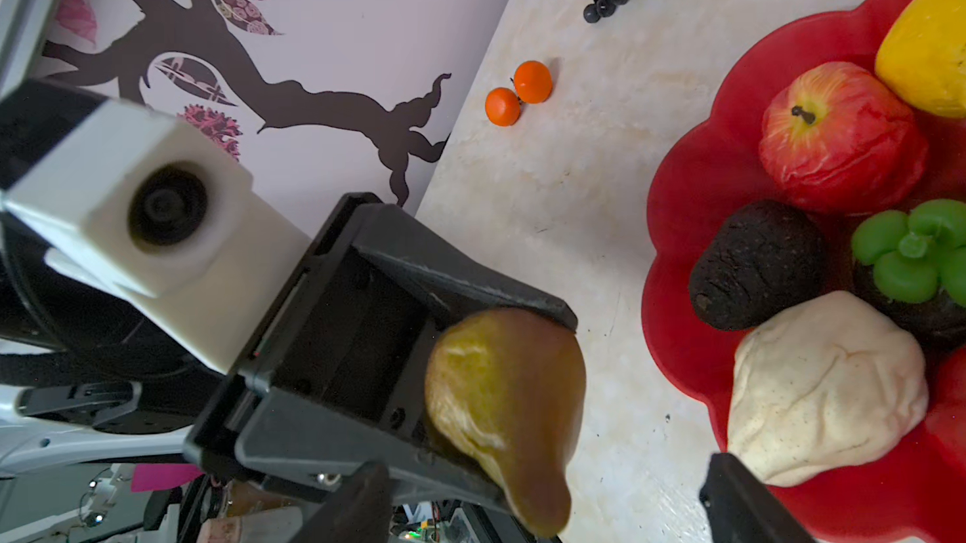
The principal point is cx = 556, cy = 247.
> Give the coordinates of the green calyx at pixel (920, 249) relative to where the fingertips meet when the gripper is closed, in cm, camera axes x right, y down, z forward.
(14.1, -4.5, 7.2)
